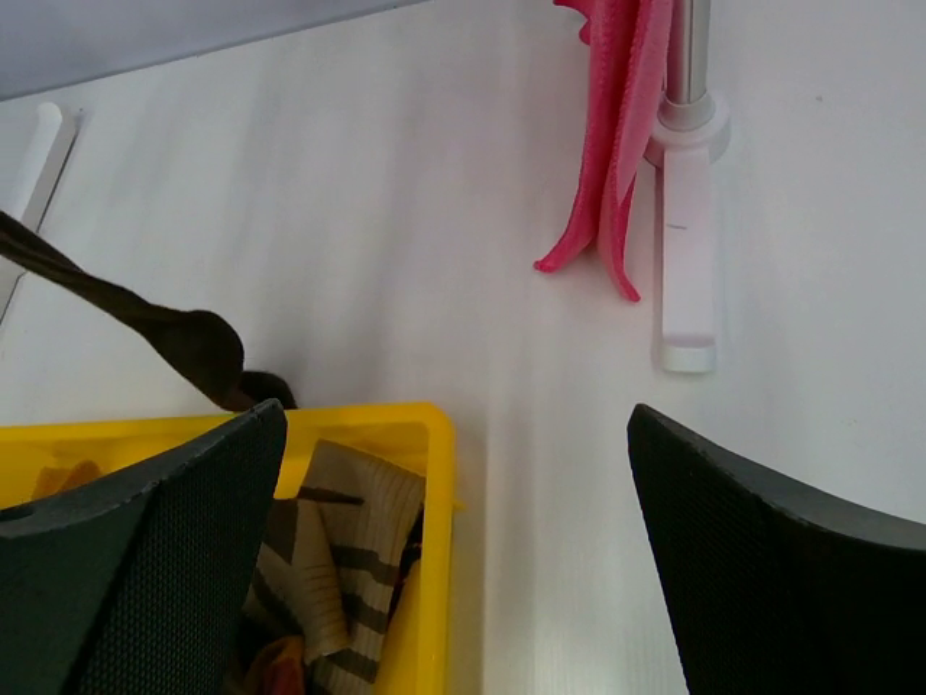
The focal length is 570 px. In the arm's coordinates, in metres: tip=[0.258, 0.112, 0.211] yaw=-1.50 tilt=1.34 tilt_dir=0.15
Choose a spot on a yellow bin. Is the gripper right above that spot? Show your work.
Yellow bin: at (413, 435)
Where the gripper would land: (567, 528)
Offset right in the image ≈ -0.078 m
Offset up in the image ≈ 0.048 m
Image right, in the arm's axes = (cos(yaw), sin(yaw)) = (cos(-1.50), sin(-1.50)) = (0.071, -0.997)
Image up, in the arm's axes = (-sin(yaw), cos(yaw)) = (0.997, 0.071)
Move = offset right × image right + offset up × image up = -0.078 × (0.071, -0.997) + 0.048 × (0.997, 0.071) = (0.042, 0.081) m
Goal = tip + move = (0.258, 0.112) + (0.042, 0.081) = (0.300, 0.193) m
Length of the move = √(0.042² + 0.081²) = 0.091 m
Lined up (within 0.02 m)? 0.091 ≥ 0.02, so no
